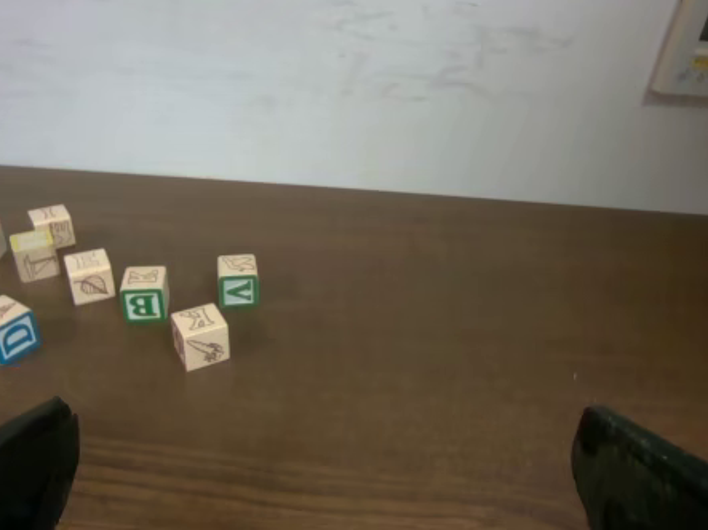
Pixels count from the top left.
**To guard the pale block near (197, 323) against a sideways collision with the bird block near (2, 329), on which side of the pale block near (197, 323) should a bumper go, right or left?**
left

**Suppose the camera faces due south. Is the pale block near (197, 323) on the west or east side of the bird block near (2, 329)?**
west

